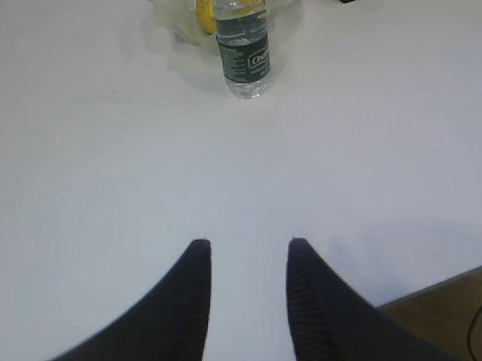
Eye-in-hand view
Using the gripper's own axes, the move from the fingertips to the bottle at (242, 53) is 0.3 centimetres to the left, 4.4 centimetres up and 33.6 centimetres forward.
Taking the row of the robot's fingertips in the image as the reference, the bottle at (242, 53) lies above it.
